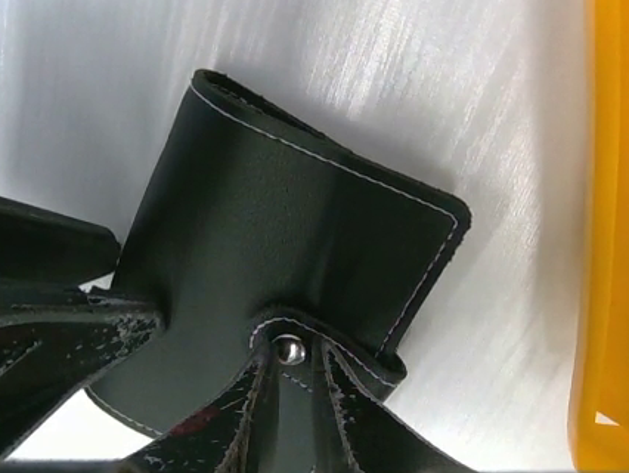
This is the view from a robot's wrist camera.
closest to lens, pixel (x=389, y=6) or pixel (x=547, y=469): pixel (x=389, y=6)
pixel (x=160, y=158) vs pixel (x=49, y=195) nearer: pixel (x=160, y=158)
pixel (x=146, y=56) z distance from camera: 154 mm
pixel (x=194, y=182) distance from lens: 146 mm
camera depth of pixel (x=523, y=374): 155 mm
